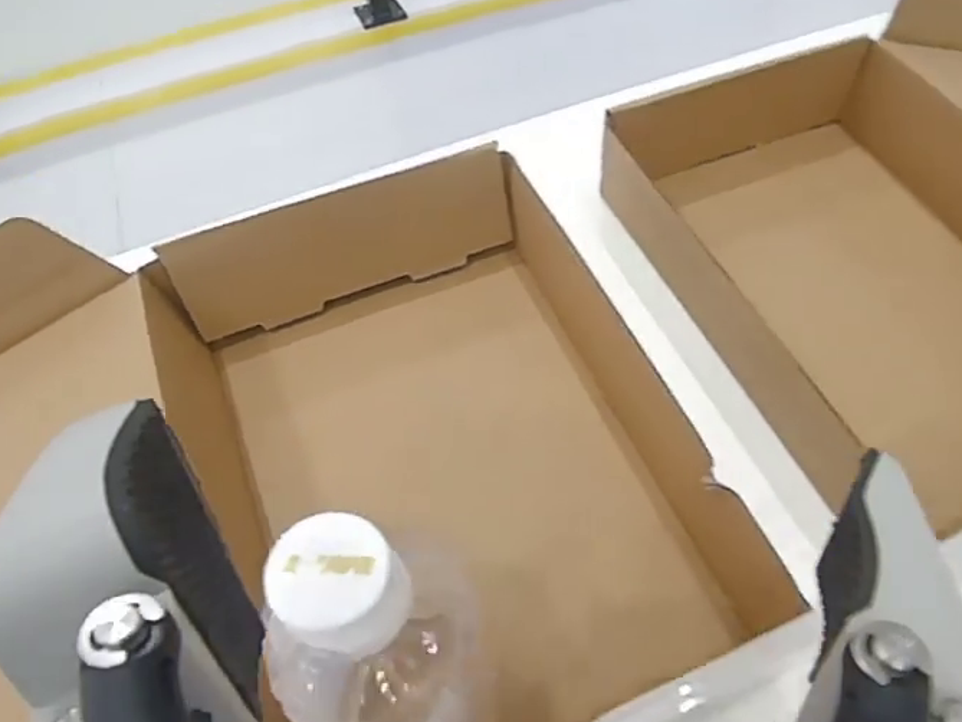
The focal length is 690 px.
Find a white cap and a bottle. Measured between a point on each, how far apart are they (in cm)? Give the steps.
White cap: at (338, 584), depth ≈ 18.2 cm
Bottle: at (377, 663), depth ≈ 18.7 cm
Difference in the image plane ≈ 2.4 cm
Depth difference = 18.7 - 18.2 = 0.5 cm
Total distance = √(difference in the image plane² + depth difference²) = √(2.4² + 0.5²) = 2.5 cm
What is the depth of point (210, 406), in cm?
37.3
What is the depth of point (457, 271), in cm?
44.3
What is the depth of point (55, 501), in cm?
9.3
